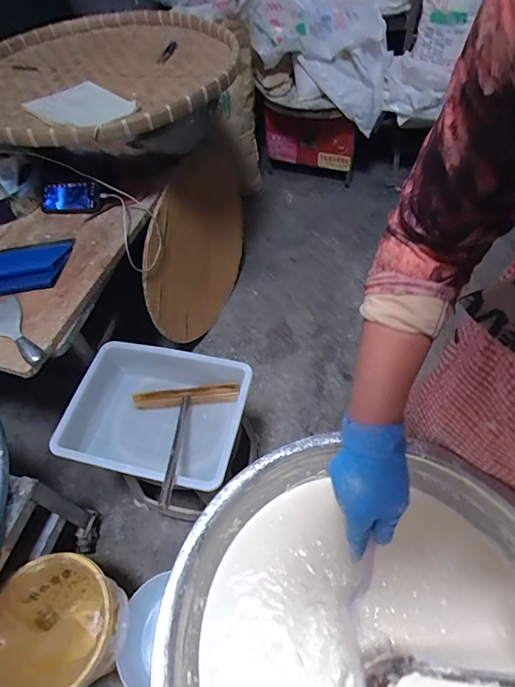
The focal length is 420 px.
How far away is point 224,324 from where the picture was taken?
5.004ft

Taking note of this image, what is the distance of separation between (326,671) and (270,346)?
0.984 meters

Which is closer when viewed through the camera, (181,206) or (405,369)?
(405,369)

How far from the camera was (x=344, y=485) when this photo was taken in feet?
1.398

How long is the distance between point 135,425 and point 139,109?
727 mm

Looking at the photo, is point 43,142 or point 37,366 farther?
point 43,142

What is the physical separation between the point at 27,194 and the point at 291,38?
108.7 centimetres

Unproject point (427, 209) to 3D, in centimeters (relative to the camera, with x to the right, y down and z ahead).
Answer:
(14.0, -11.0, 34.5)

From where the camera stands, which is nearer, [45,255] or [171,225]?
[45,255]

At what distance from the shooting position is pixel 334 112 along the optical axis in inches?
62.64

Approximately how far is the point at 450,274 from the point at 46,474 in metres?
1.233

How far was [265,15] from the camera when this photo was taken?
1.447 meters

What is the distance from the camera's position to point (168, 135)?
1.062 meters

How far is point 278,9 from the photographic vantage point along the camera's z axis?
143.1cm

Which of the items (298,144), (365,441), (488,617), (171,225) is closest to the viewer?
(365,441)

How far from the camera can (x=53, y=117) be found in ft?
3.794

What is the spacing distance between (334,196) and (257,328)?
2.577ft

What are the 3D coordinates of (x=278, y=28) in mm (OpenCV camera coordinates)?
(74, -1090, 1454)

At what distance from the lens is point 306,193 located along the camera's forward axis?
1.856 m

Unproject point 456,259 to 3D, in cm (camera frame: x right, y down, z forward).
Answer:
(17.8, -7.6, 37.6)

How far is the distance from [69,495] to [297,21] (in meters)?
1.738

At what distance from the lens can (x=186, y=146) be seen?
1173 mm

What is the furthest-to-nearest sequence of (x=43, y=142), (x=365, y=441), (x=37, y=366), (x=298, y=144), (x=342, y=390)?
(x=298, y=144), (x=342, y=390), (x=43, y=142), (x=37, y=366), (x=365, y=441)
